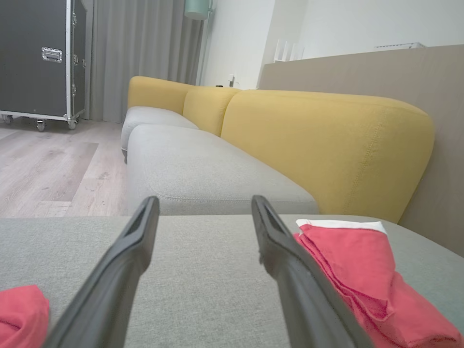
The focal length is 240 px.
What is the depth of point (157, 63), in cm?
324.8
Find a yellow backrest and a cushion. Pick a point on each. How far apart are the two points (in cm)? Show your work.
Yellow backrest: at (346, 143), depth ≈ 73.2 cm
Cushion: at (189, 168), depth ≈ 72.8 cm
Gap across the image ≈ 49.5 cm
Depth gap = 73.2 - 72.8 = 0.4 cm
Total distance = √(gap across the image² + depth gap²) = √(49.5² + 0.4²) = 49.5 cm
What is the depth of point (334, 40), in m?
1.48
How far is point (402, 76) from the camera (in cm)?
86.6
